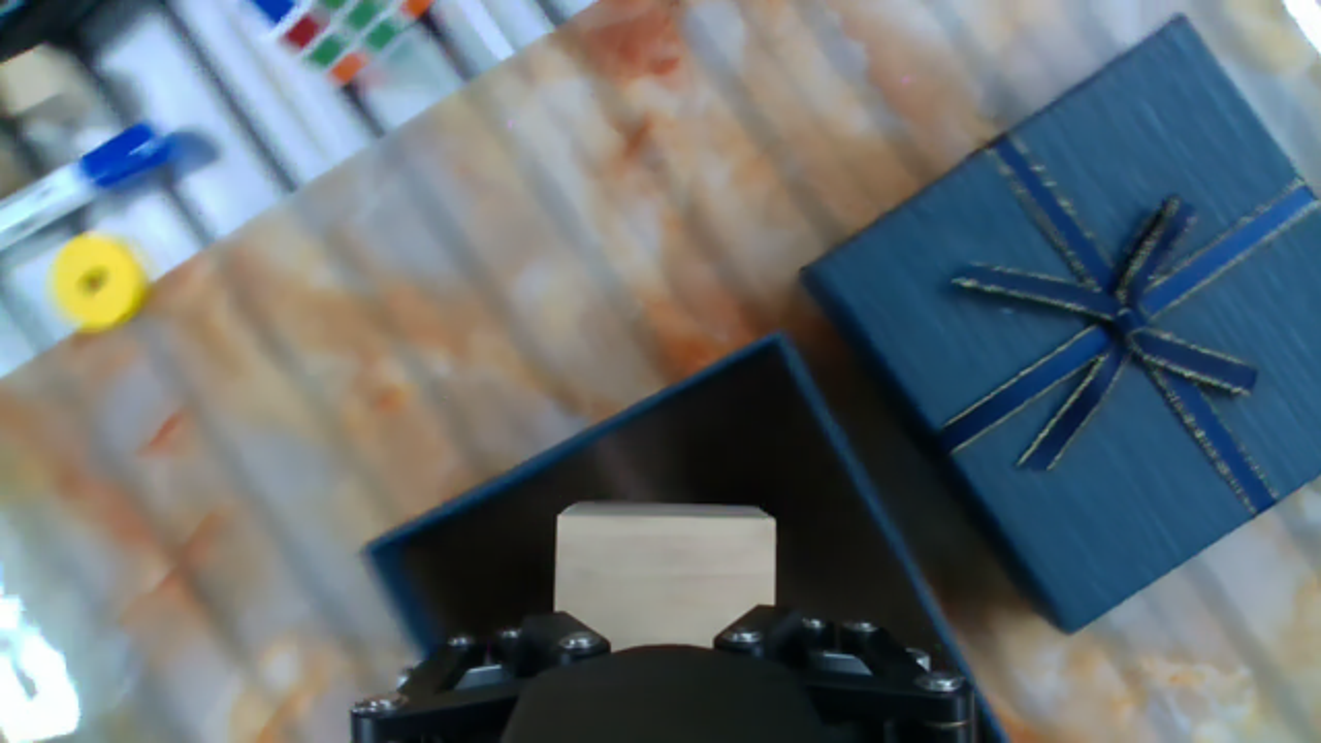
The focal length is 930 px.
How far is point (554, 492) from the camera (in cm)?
30.8
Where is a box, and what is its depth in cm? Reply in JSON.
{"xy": [1167, 473], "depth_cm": 30.7}
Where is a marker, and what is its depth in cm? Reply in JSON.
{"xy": [131, 155], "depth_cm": 34.5}
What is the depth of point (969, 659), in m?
0.344
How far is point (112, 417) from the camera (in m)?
0.359
